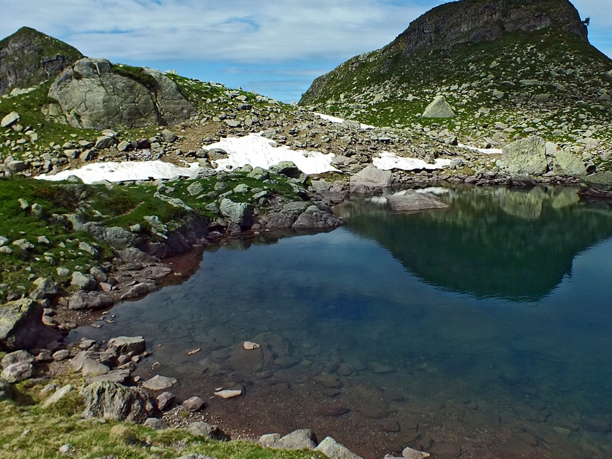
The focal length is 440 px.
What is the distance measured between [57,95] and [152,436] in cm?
7475

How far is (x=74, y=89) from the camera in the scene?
75.4 m

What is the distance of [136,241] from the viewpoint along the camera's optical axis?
135ft

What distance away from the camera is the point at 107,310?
31.5 m

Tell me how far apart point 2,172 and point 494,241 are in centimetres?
6231

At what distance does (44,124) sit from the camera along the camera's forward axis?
233 ft

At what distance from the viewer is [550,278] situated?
119ft

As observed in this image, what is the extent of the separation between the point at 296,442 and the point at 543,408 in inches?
453

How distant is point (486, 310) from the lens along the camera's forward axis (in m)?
30.4

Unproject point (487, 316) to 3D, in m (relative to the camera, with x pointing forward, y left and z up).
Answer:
(29.31, -12.46, -5.98)

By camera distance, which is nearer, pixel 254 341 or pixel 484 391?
pixel 484 391

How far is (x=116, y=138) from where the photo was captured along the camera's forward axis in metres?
70.8

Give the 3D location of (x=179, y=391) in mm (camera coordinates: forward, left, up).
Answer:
(22267, 6281, -8107)

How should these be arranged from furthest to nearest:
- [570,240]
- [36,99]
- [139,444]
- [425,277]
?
1. [36,99]
2. [570,240]
3. [425,277]
4. [139,444]

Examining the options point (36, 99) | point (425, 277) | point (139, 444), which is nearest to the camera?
point (139, 444)

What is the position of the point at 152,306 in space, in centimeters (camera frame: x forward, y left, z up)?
(3230, 1099, -554)

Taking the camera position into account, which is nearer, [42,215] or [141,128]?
[42,215]

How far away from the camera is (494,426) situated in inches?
736

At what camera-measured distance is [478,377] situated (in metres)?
22.2

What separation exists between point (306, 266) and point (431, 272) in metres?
11.4

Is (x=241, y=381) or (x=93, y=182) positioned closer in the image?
(x=241, y=381)

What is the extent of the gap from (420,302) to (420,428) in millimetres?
13859

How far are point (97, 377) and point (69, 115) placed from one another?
64044 millimetres
